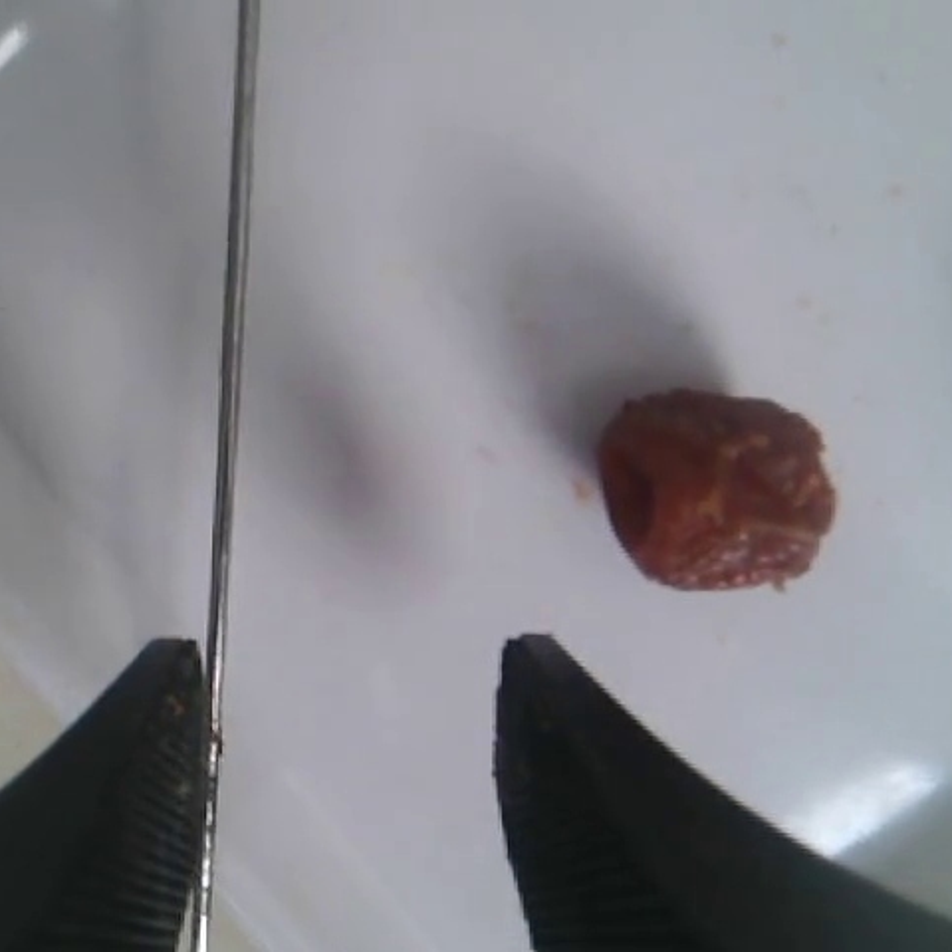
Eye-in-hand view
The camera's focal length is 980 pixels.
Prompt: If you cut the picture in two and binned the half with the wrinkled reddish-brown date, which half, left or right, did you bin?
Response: Right

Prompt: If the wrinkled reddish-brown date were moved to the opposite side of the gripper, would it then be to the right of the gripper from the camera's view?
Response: No

